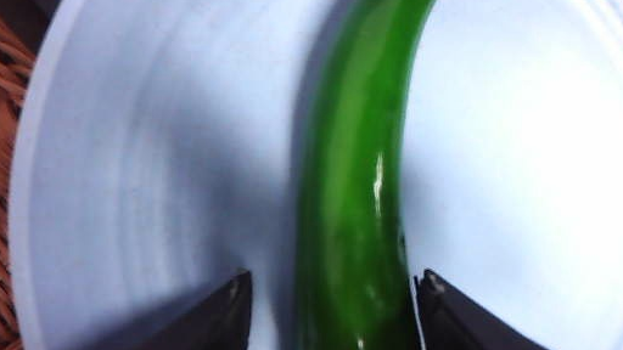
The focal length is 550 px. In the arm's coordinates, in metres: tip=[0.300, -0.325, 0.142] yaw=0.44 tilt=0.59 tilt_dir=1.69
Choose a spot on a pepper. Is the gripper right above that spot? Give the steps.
Pepper: at (358, 227)
Where the gripper would land: (340, 310)
Error right in the image ≈ 0.004 m
Error up in the image ≈ 0.018 m
Image right, in the arm's axes = (cos(yaw), sin(yaw)) = (cos(0.44), sin(0.44)) = (0.905, 0.426)
Image up, in the arm's axes = (-sin(yaw), cos(yaw)) = (-0.426, 0.905)
Move = error right × image right + error up × image up = 0.004 × (0.905, 0.426) + 0.018 × (-0.426, 0.905) = (-0.004, 0.018) m
Target = tip + move = (0.300, -0.325) + (-0.004, 0.018) = (0.296, -0.307) m
Length of the move = √((-0.004)² + 0.018²) = 0.018 m
Lined up (within 0.02 m)? 0.018 < 0.02, so yes
